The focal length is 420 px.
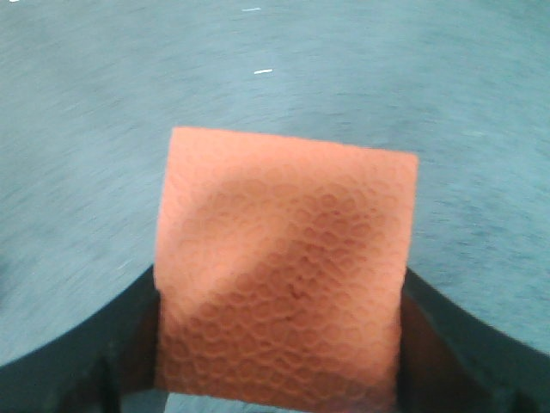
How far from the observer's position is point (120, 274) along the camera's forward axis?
9.59 inches

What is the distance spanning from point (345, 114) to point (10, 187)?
0.212 m

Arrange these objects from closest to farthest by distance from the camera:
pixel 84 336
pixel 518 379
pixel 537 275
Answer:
1. pixel 518 379
2. pixel 84 336
3. pixel 537 275

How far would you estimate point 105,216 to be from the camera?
0.254 meters

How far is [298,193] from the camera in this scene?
0.315 feet

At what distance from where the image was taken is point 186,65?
0.282 m

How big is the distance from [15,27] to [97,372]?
0.303 meters

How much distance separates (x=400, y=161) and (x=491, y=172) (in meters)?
0.178

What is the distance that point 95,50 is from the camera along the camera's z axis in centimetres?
29.0

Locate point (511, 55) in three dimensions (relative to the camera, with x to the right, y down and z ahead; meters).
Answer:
(0.149, -0.084, 0.270)

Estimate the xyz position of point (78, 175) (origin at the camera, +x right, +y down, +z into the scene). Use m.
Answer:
(-0.122, -0.009, 0.263)

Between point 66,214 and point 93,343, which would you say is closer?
point 93,343

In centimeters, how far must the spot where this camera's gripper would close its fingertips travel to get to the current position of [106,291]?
15.9

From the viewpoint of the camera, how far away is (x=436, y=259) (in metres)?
0.235

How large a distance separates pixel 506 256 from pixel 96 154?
9.74 inches

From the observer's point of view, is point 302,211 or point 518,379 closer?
point 518,379

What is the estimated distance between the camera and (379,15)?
0.934ft

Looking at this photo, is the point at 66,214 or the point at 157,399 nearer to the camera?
the point at 157,399

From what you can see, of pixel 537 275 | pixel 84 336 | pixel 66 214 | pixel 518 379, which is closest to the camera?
pixel 518 379

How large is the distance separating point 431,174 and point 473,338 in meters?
0.186

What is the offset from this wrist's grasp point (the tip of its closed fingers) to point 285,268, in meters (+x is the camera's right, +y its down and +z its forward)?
(0.003, -0.016, -0.024)

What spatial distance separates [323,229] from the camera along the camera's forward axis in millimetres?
94

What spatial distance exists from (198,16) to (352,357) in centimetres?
26.4

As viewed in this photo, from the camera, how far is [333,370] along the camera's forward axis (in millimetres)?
89

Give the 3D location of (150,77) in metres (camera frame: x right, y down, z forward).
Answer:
(-0.082, -0.073, 0.281)

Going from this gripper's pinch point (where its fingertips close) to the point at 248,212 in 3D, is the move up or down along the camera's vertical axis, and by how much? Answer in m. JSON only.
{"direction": "up", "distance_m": 0.028}

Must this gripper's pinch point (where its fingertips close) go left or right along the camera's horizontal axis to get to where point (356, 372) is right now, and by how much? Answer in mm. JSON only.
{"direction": "right", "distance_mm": 17}
